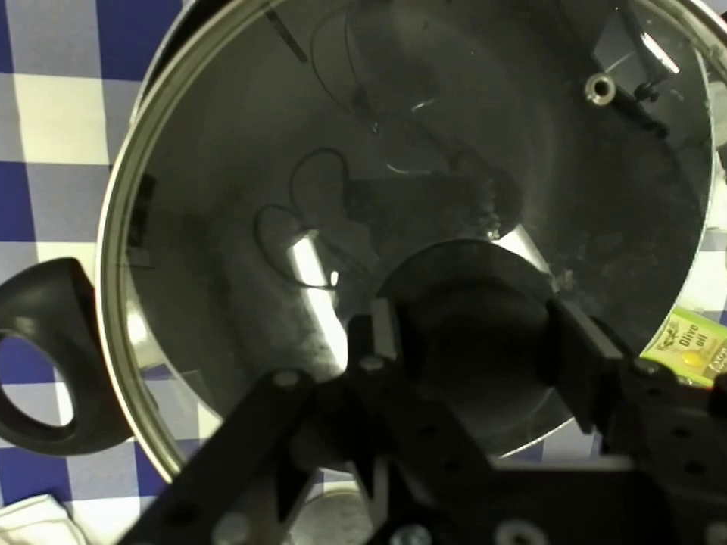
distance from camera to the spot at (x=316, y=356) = 8.2 inches
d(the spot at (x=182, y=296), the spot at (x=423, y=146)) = 4.1 inches
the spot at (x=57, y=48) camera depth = 10.7 inches
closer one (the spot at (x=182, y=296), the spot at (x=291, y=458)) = the spot at (x=291, y=458)
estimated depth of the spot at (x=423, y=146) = 7.6 inches
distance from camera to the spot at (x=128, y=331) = 8.1 inches
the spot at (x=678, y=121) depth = 7.3 inches
